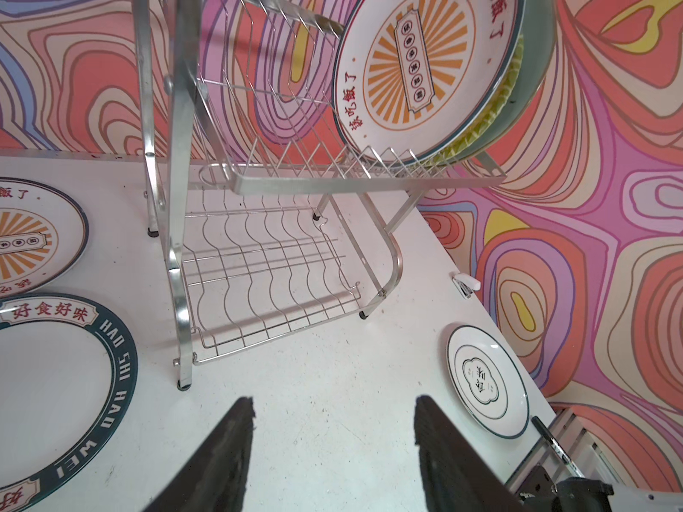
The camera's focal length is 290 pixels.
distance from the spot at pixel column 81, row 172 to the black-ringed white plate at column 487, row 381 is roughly 82 centimeters
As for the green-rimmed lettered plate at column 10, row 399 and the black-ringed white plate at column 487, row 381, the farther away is the black-ringed white plate.
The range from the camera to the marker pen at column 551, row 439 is 57 centimeters.
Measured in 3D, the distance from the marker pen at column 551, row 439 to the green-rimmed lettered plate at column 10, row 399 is 82 centimeters.
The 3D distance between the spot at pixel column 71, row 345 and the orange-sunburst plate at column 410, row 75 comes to 47 centimeters.
